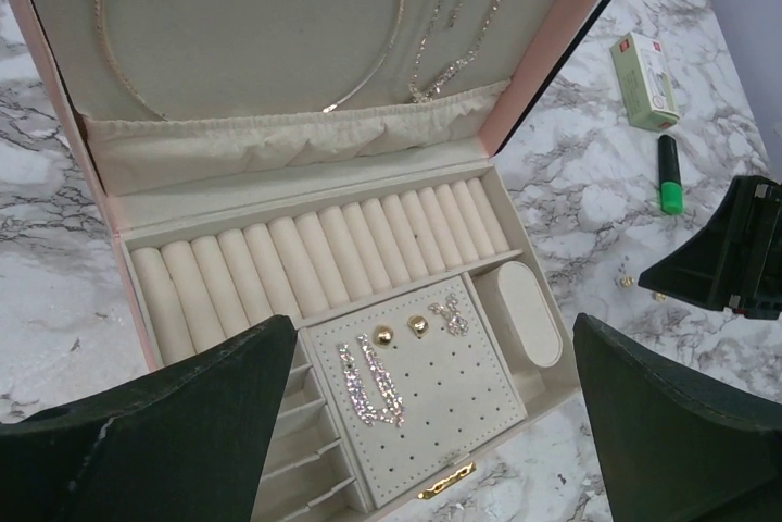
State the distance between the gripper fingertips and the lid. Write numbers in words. thirteen centimetres
